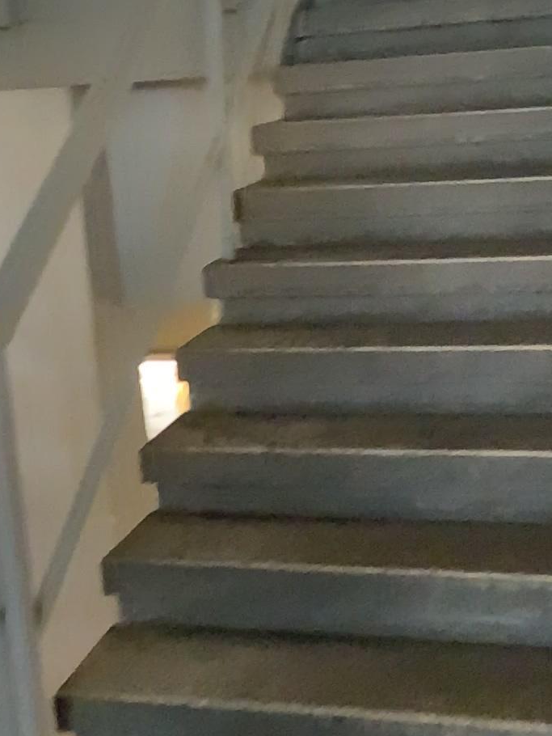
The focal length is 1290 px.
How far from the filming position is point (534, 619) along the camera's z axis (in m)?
2.50

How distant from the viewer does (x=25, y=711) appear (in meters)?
2.36

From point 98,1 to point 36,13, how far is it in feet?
0.70

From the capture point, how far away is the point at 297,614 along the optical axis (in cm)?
263

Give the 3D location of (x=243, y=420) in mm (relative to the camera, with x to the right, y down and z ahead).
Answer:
(-78, 124, 3075)

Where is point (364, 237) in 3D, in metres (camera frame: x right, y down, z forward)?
(0.24, -0.36, 3.54)

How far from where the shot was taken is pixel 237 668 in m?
2.51

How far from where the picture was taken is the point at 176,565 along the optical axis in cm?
274

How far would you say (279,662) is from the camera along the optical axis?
8.26 ft

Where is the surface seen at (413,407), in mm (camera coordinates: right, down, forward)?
(315, 92, 2964)

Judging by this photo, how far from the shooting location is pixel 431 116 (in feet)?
12.4

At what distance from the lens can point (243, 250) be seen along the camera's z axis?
363 cm

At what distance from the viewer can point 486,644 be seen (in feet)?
8.16
